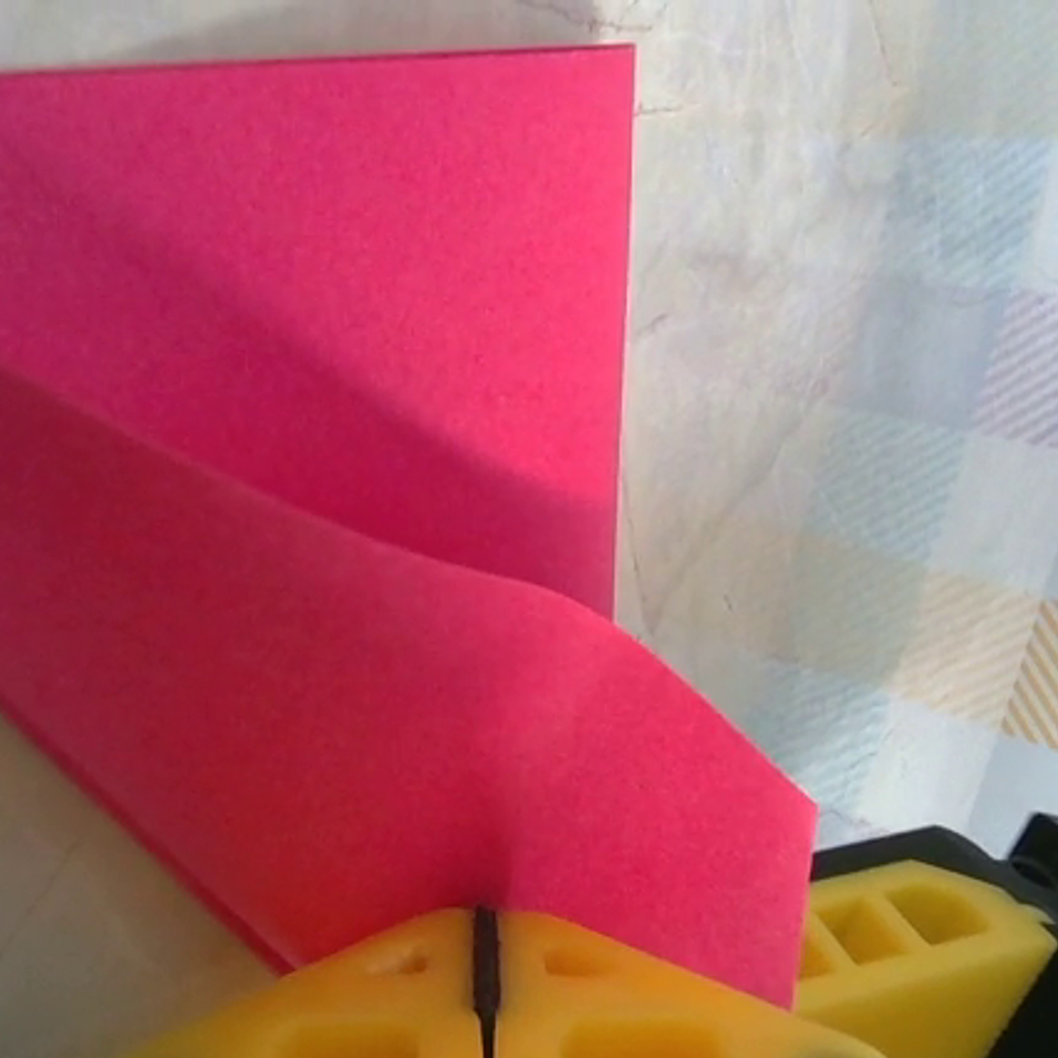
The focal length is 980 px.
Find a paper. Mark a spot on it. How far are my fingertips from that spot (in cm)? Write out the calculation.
Where the fingertips would meet: at (487, 966), depth: about 9.3 cm
Paper: at (192, 385), depth: about 6.1 cm
Ahead = object depth - fingertip depth = 6.1 - 9.3 = -3.2 cm
Right of the fingertips: about -1.9 cm
Down from the fingertips: about -4.8 cm
Straight-line distance = sqrt(ahead^2 + right^2 + down^2) = sqrt((-3.2)^2 + (-1.9)^2 + (-4.8)^2) = 6.1 cm
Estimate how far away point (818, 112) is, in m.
0.126
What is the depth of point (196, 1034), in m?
0.069
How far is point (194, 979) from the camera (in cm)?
7.9
